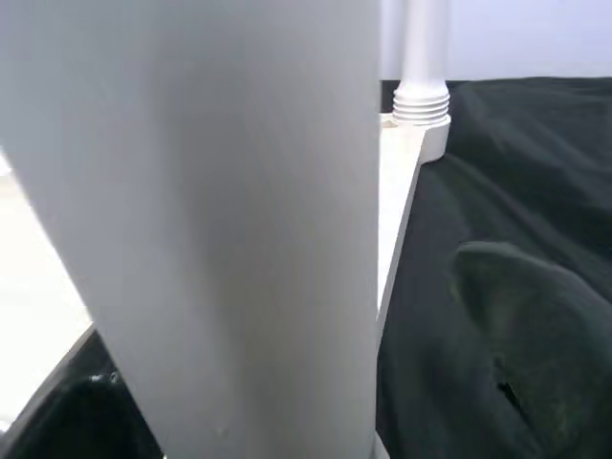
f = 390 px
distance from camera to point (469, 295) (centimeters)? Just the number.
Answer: 10.4
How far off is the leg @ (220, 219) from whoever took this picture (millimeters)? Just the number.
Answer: 33
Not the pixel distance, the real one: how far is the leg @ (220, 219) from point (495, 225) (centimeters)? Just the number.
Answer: 23.6
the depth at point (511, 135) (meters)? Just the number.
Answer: 0.322
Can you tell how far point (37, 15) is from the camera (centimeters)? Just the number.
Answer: 2.6
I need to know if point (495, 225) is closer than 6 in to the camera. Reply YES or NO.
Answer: NO
